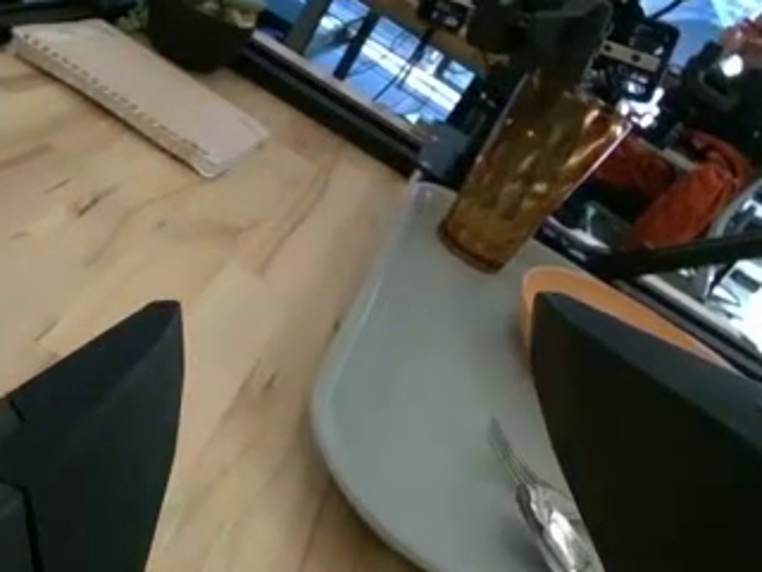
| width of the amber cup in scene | 8 centimetres |
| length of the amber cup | 16 centimetres |
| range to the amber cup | 59 centimetres |
